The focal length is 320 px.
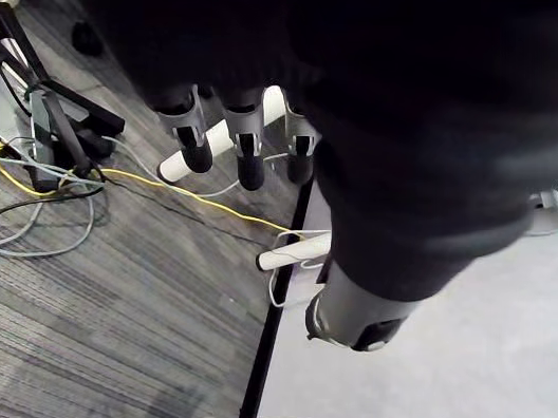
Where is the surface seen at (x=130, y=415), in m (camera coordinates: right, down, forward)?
(-0.271, 0.378, 0.573)

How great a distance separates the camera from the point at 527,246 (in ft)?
1.957

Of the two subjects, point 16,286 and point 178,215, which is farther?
point 178,215

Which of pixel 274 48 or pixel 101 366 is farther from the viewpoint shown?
pixel 101 366

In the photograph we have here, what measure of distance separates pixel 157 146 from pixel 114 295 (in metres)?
0.405

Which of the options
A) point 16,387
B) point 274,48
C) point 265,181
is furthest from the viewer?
point 265,181

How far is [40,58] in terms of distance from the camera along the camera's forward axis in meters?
0.699

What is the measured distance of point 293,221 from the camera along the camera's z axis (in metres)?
1.200

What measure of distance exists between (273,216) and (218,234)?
0.875 feet

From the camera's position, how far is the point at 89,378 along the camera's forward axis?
1.797 ft

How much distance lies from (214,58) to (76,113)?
2.485 feet

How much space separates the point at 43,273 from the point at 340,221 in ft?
2.144

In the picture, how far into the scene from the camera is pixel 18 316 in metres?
0.512

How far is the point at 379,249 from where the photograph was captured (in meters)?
0.070

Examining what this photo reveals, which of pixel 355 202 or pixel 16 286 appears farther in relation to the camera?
pixel 16 286

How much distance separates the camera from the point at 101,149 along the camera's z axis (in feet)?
2.335

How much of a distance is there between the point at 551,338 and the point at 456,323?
0.464 ft

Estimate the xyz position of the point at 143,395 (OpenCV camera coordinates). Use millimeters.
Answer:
(-260, 357, 601)

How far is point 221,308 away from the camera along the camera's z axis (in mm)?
807

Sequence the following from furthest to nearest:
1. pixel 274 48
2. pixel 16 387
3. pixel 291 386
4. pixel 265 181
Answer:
pixel 265 181, pixel 291 386, pixel 16 387, pixel 274 48

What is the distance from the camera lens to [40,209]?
1.948 ft

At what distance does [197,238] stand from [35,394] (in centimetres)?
43.7

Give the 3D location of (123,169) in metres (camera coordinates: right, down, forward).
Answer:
(-0.362, -0.090, 0.757)
